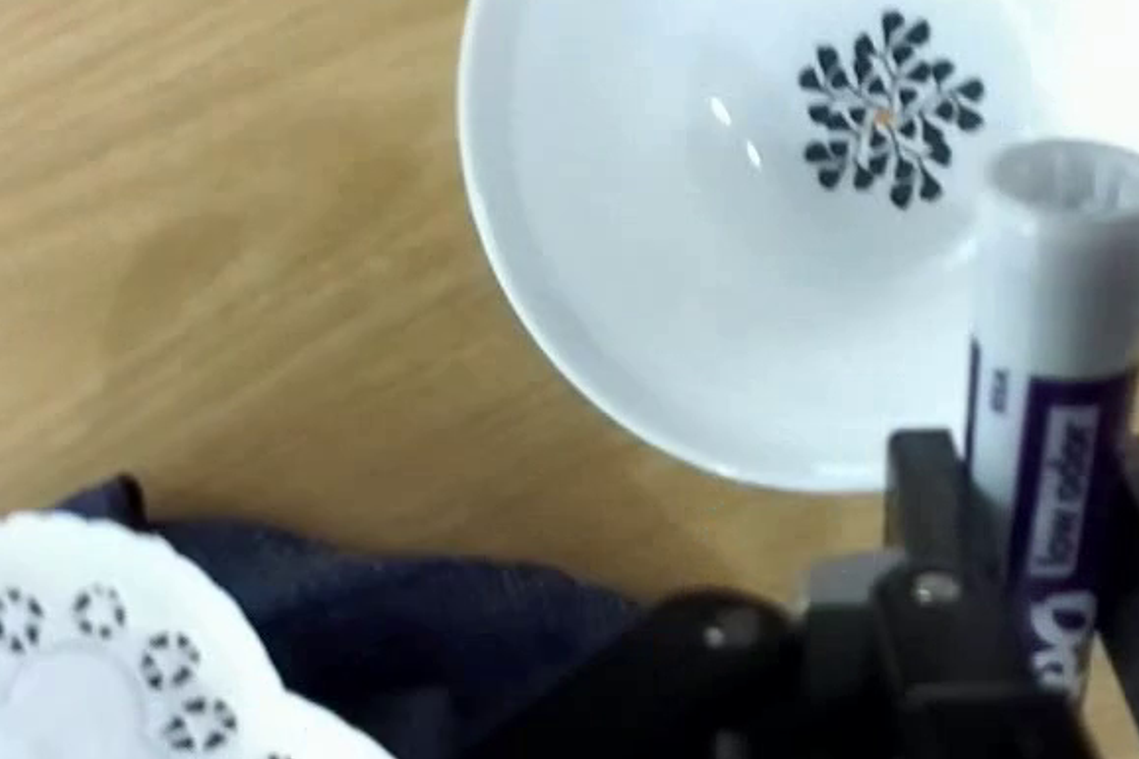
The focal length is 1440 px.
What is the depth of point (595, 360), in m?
0.296
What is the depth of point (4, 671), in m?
0.305
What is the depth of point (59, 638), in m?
0.303
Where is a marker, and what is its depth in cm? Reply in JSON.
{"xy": [1075, 195], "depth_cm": 14.1}
